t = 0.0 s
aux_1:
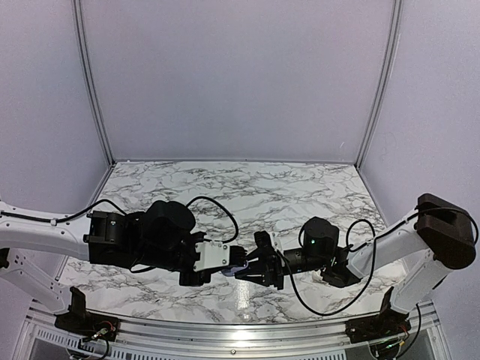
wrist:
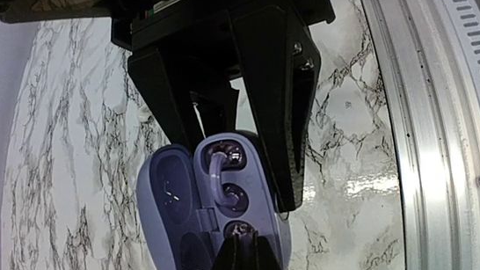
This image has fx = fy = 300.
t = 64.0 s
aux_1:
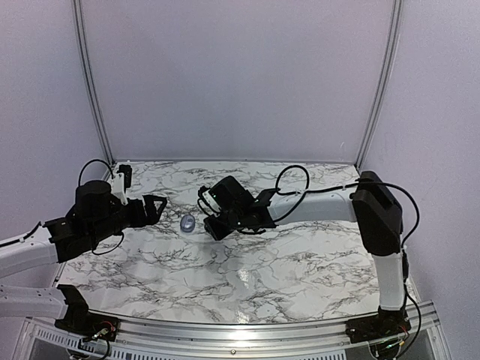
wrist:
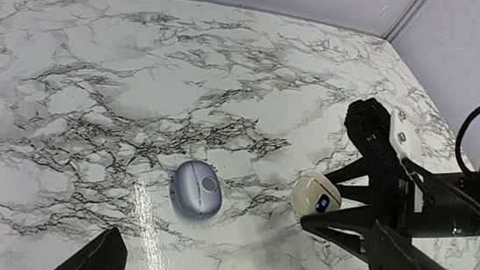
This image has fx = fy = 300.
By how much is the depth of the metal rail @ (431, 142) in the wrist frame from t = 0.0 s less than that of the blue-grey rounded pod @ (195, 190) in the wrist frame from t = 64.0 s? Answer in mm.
57 millimetres
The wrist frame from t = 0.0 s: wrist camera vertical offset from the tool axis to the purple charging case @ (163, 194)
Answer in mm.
up 16 millimetres
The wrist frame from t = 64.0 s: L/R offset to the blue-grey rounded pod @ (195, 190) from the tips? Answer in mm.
left 48 millimetres
